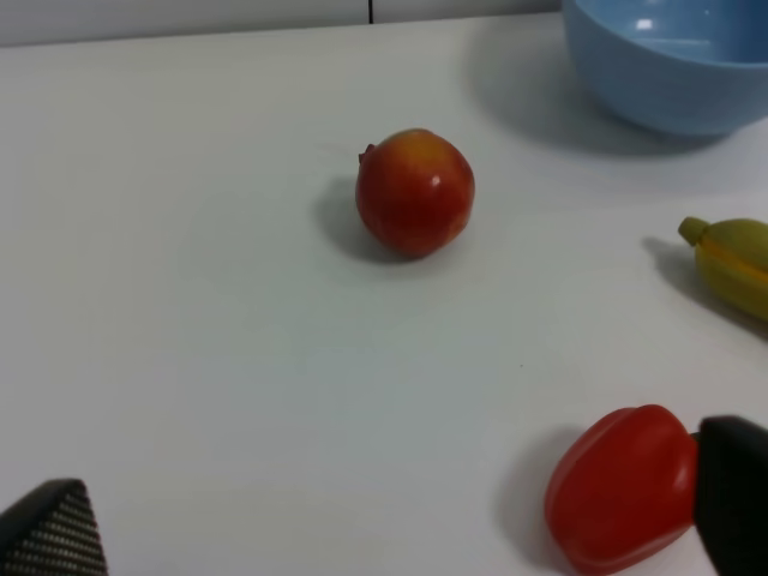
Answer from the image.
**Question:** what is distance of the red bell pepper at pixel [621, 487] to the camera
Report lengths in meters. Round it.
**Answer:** Depth: 0.31 meters.

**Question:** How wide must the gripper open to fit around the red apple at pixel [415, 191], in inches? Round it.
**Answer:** Around 3 inches across.

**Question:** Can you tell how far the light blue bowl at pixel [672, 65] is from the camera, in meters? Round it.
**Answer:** The depth is 0.44 meters.

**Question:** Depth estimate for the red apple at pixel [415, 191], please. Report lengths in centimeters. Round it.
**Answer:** Close to 42 centimeters.

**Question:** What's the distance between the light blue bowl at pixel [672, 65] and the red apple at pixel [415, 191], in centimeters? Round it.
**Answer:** I'd say 17 centimeters.

